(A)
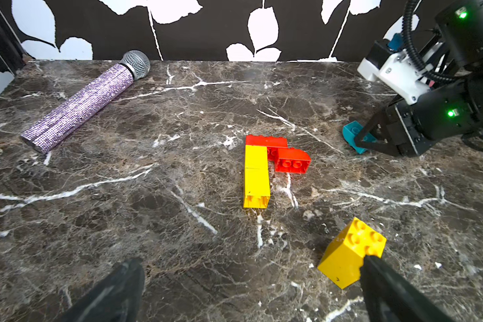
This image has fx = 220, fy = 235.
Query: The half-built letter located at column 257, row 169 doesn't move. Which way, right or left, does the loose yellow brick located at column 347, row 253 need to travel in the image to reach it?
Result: left
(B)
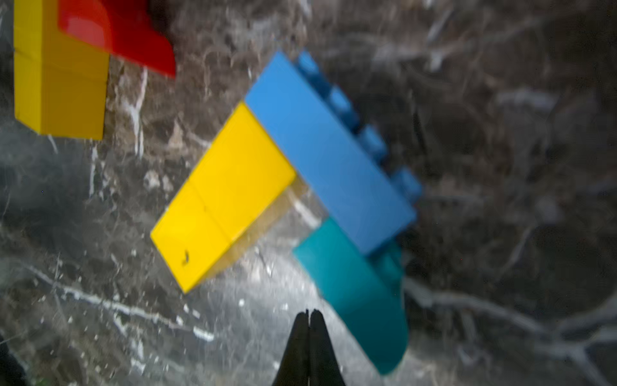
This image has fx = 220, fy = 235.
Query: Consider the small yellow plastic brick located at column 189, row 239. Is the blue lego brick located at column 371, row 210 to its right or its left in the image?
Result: right
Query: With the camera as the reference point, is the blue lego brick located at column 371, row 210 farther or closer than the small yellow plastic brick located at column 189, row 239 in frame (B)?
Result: closer
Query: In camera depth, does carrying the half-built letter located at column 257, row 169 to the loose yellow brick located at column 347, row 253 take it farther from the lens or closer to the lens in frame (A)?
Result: closer
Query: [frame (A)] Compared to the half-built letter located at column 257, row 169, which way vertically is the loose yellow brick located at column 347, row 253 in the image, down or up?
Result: down
